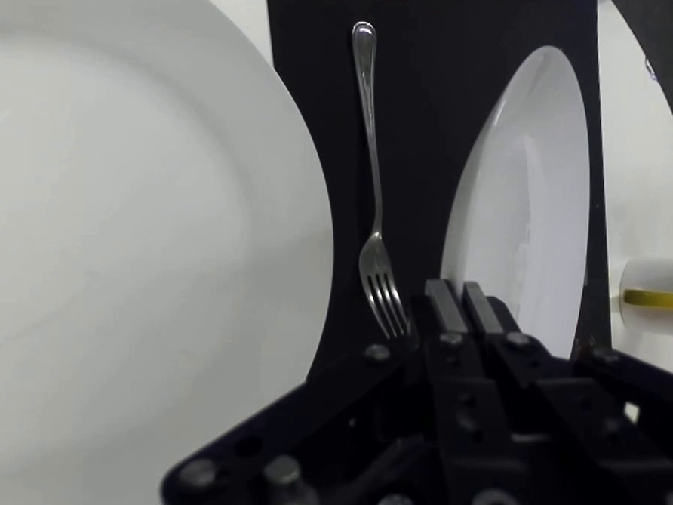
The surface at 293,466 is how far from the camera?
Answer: Roughly 8.7cm.
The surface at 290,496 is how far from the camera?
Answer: Roughly 8.5cm.
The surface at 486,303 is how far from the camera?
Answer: Roughly 15.4cm.
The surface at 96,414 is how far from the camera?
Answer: Roughly 20.8cm.
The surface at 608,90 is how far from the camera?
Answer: Roughly 50.9cm.
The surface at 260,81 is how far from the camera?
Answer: Roughly 23.9cm.
